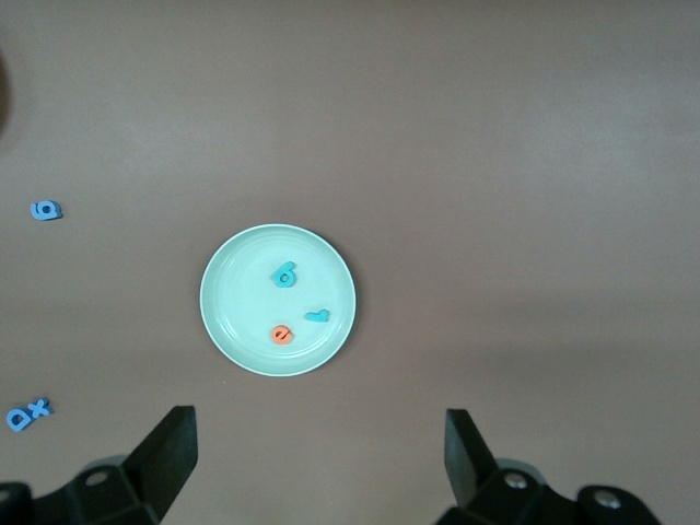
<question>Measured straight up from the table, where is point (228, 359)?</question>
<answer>Measured up from the table, point (228, 359) is at 0 mm.</answer>
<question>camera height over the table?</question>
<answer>The lens's height over the table is 547 mm.</answer>
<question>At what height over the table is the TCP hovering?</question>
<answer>To bring its tips level with the table, the hand must descend 394 mm.</answer>
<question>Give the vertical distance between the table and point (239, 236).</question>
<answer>Point (239, 236) is 26 mm above the table.</answer>
